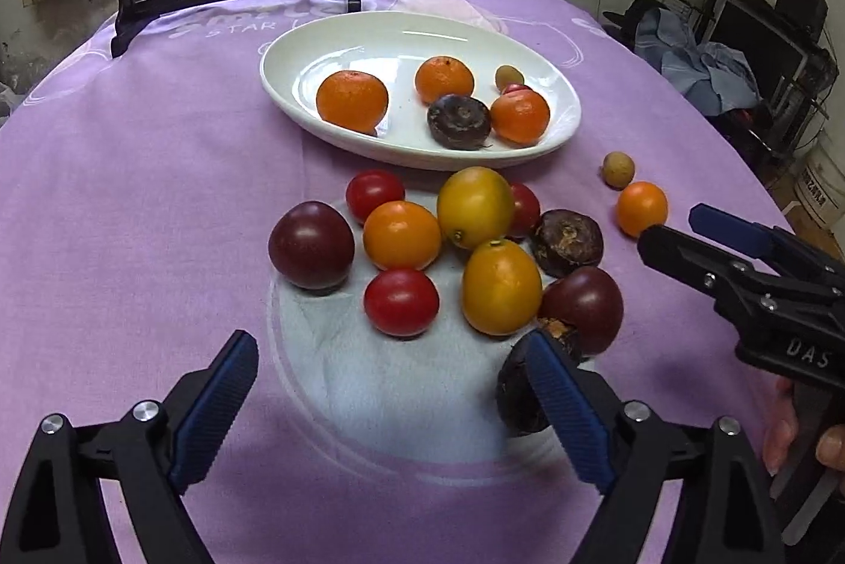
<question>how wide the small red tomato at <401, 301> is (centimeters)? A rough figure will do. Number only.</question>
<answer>3</answer>
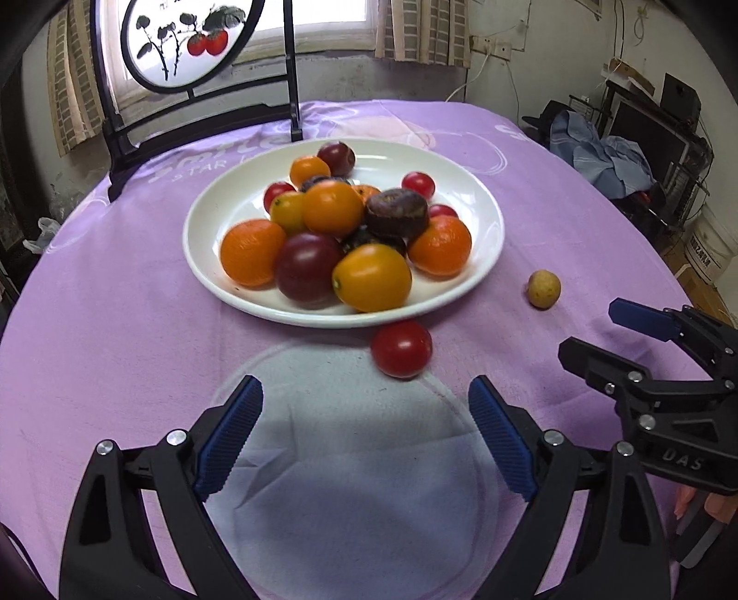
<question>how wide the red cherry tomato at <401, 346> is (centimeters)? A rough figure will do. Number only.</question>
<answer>3</answer>
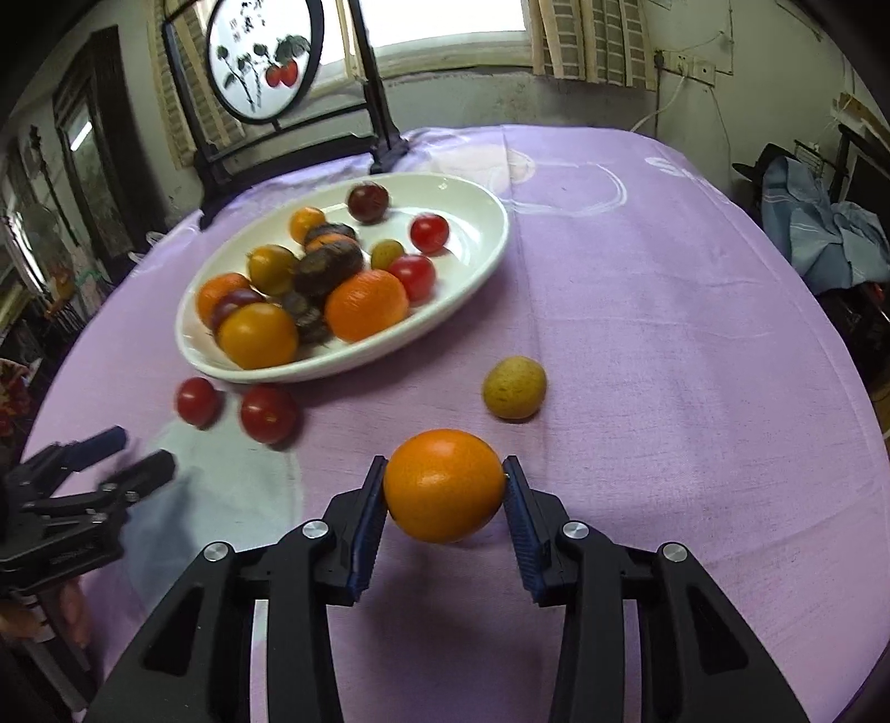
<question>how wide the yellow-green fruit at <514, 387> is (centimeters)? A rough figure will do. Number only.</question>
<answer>3</answer>
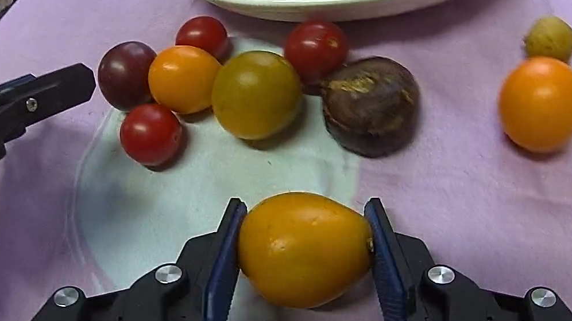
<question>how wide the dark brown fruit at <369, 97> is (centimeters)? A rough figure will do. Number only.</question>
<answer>4</answer>
